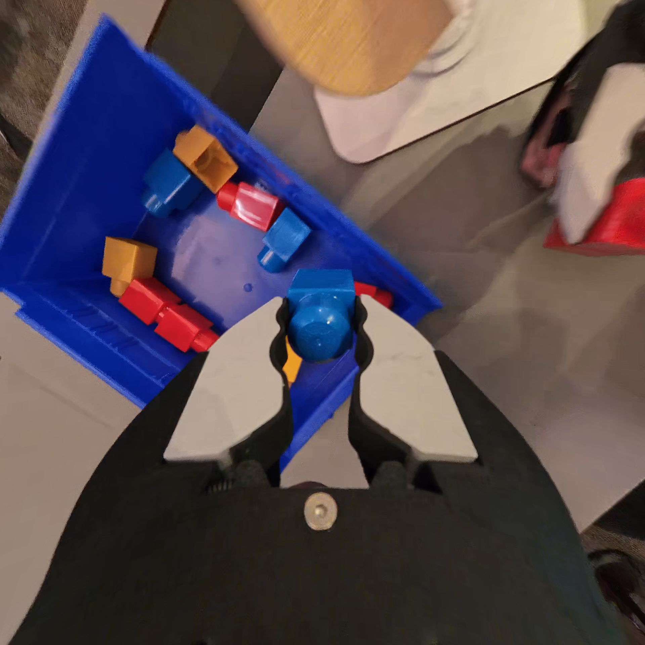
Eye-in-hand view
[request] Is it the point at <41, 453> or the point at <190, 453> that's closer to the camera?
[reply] The point at <190, 453>
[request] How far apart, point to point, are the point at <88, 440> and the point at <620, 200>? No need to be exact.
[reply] About 0.62 meters
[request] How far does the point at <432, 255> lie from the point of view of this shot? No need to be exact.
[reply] About 0.28 meters
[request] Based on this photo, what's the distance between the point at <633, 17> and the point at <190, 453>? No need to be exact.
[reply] About 0.28 meters
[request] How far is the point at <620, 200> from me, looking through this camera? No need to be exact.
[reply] About 0.14 meters
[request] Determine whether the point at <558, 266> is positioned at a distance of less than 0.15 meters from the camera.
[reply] No
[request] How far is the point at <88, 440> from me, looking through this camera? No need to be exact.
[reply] About 0.40 meters
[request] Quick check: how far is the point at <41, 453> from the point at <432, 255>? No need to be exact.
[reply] About 0.62 meters
